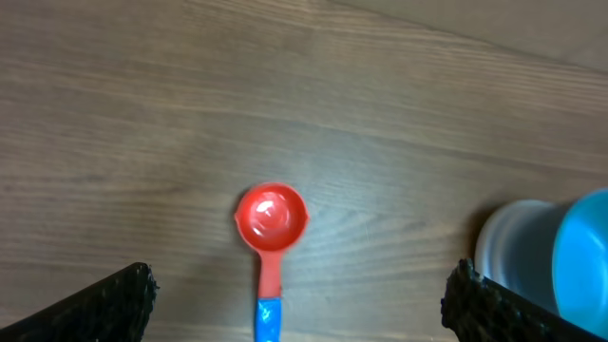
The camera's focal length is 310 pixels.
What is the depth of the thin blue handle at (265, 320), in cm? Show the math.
True span ≈ 2.2 cm
Edges: (256, 320), (280, 320)
Apparent span = 280 − 256 = 24 px
Distance = focal length × true span / apparent span = 310 × 2.2 / 24 = 28.4 cm
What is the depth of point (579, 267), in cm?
33.1
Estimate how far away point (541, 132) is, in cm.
40.7
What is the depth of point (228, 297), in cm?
29.0
